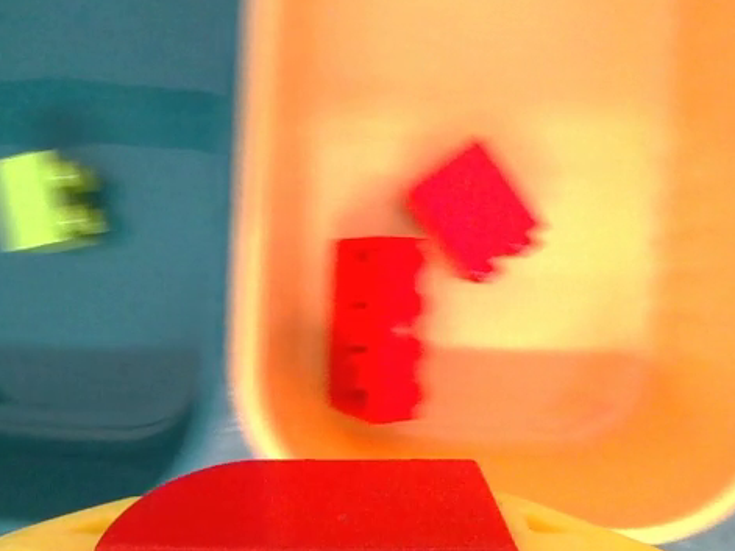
Next, the distance between the surface at (155, 97) and the red brick near (303, 543).
1: 40 cm
2: 22 cm
2
The red brick near (303, 543) — depth?
1: 12 cm
2: 2 cm
3: 6 cm
4: 3 cm
3
how far away is the surface at (367, 455) from the camera in this shot
1: 46 cm
2: 94 cm
3: 22 cm
3
Would you say the surface at (155, 97) or the surface at (690, 455) is farther from the camera?
1: the surface at (155, 97)
2: the surface at (690, 455)
1
depth of the surface at (401, 177)
1: 24 cm
2: 37 cm
3: 58 cm
4: 90 cm
1
